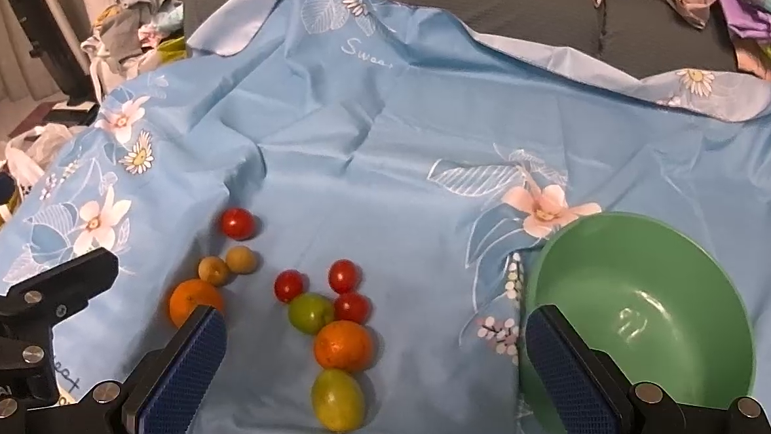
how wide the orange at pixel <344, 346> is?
Best guess: 1.7 in.

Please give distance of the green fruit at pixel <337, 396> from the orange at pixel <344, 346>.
About 1.4 in.

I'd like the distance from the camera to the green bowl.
That's 12.1 in.

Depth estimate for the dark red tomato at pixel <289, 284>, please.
The depth is 12.5 in.

